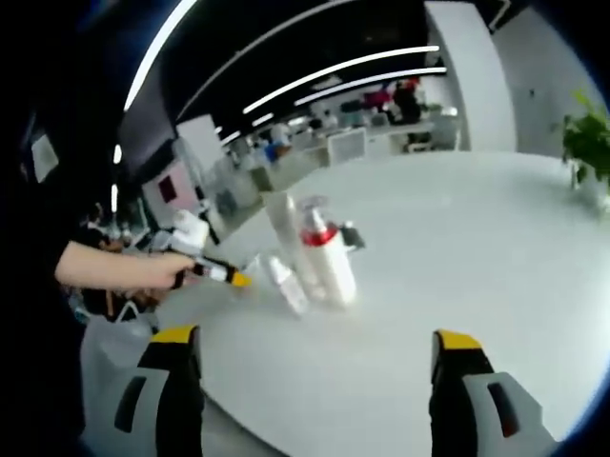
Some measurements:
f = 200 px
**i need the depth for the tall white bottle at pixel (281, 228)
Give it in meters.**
~0.271 m.

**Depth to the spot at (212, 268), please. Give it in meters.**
~0.331 m.

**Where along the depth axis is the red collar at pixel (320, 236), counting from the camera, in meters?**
~0.238 m.

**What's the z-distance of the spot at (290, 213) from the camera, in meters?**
~0.246 m.

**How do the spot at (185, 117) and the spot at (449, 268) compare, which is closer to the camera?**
The spot at (449, 268).

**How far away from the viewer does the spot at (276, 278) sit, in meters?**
~0.259 m.

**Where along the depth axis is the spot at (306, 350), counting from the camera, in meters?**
~0.247 m.

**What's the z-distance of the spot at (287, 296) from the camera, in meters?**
~0.271 m.

